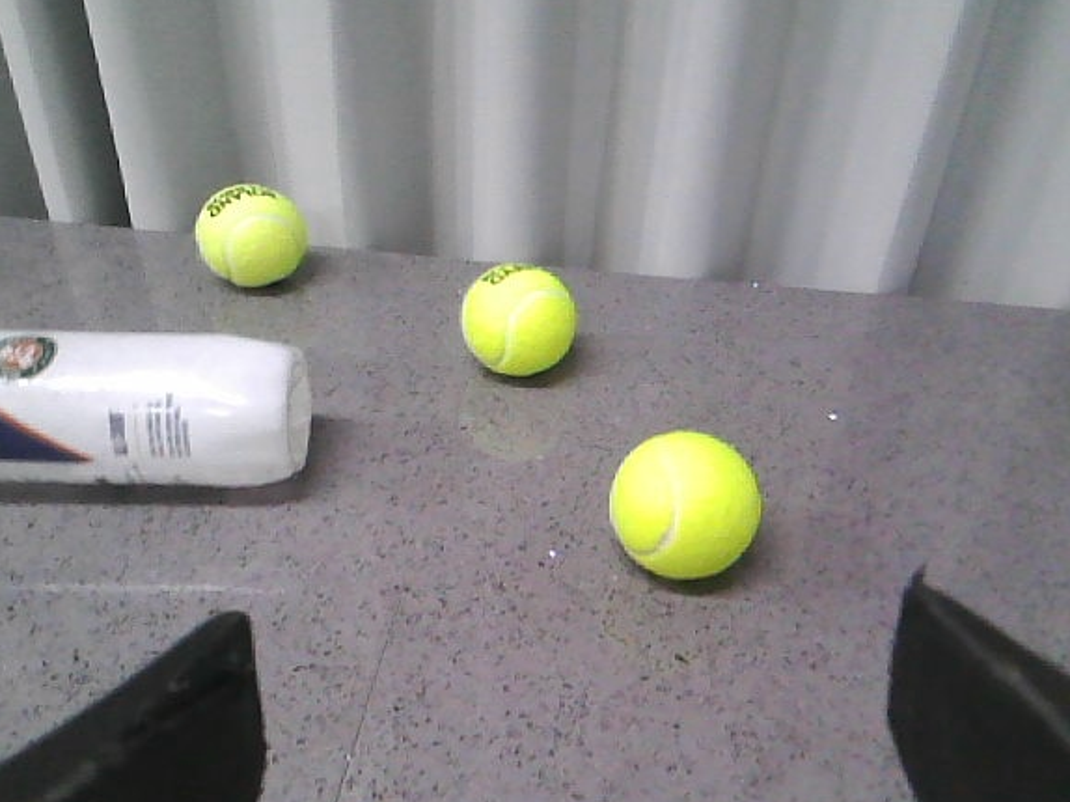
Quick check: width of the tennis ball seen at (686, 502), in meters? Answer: 0.065 m
